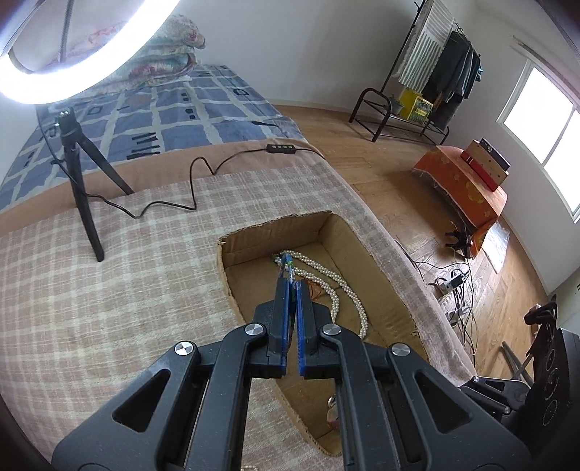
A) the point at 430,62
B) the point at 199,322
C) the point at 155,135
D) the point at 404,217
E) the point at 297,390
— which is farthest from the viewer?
the point at 430,62

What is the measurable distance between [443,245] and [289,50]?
1602mm

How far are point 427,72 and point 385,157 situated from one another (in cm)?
99.2

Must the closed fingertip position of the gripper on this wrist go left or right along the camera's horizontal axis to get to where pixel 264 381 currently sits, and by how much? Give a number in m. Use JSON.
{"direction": "left", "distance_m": 0.029}

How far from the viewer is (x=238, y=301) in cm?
24.6

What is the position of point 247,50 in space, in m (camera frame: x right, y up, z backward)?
(-0.279, 1.159, -1.092)

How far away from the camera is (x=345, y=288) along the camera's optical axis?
0.292 m

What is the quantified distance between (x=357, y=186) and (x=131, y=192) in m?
1.016

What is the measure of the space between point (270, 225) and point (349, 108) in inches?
81.84

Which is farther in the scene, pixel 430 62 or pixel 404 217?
pixel 430 62

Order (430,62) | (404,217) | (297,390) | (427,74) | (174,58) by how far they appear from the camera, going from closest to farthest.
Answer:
1. (297,390)
2. (174,58)
3. (404,217)
4. (430,62)
5. (427,74)

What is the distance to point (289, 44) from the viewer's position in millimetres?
1163

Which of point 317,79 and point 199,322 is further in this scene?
point 317,79

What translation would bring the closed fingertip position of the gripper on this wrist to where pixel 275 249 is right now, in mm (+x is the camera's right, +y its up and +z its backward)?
(-20, 7, -164)

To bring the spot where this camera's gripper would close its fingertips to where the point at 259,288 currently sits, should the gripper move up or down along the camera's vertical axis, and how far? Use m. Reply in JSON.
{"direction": "down", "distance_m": 0.039}

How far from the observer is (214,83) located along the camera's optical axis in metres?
0.792

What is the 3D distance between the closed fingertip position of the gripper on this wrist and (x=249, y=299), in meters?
0.140

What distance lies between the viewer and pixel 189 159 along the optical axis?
1.276 ft

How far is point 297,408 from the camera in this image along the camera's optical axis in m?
0.184

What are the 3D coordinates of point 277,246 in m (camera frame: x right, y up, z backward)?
(-0.018, -0.024, -0.294)

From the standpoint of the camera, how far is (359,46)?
1328 mm

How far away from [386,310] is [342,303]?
0.197 ft

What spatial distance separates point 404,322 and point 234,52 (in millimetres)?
1579

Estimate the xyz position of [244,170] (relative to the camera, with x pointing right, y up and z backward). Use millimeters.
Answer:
(-89, 110, -410)

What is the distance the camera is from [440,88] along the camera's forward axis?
4.541 ft

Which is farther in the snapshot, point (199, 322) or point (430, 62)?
point (430, 62)

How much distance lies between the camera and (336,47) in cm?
129.4
